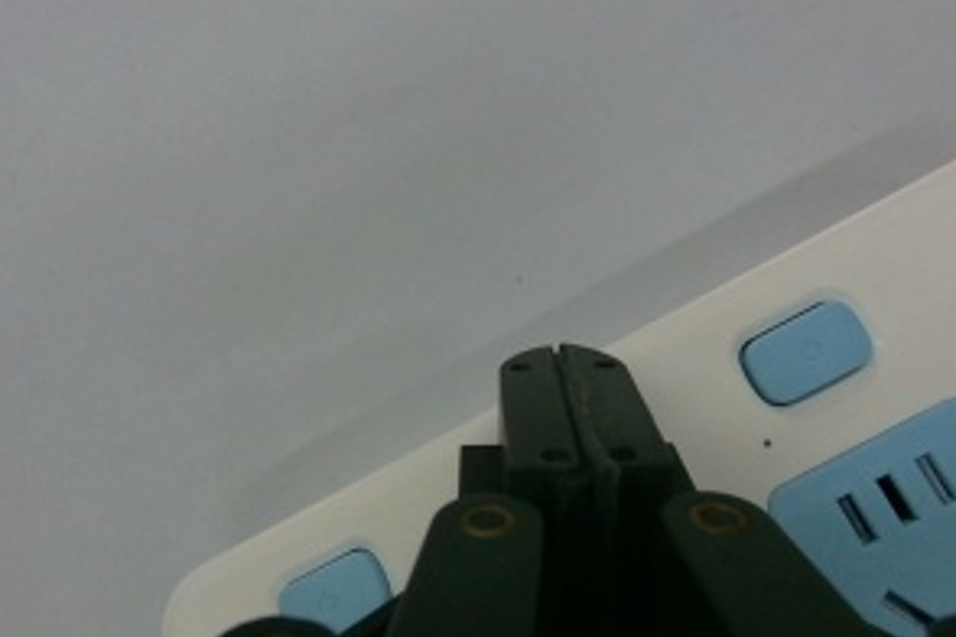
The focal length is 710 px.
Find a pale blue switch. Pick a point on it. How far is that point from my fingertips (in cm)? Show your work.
Where the fingertips would meet: pixel (561, 404), depth ≈ 11.4 cm
Pale blue switch: pixel (814, 349), depth ≈ 10.8 cm
Ahead = object depth - fingertip depth = 10.8 - 11.4 = -0.6 cm
Right of the fingertips ≈ 3.9 cm
Down from the fingertips ≈ -0.9 cm
Distance = sqrt(ahead^2 + right^2 + down^2) = sqrt((-0.6)^2 + 3.9^2 + (-0.9)^2) = 4.0 cm
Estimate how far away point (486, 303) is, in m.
0.150
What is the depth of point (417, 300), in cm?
15.2
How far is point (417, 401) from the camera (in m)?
0.148
